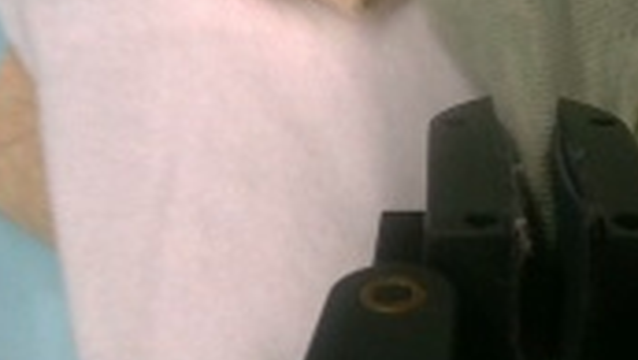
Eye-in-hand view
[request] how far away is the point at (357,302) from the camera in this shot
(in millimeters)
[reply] About 73 mm.
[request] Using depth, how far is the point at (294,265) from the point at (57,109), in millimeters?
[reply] About 43 mm.
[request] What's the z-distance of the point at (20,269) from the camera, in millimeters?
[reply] About 144 mm.
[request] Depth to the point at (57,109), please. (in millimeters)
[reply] About 126 mm.
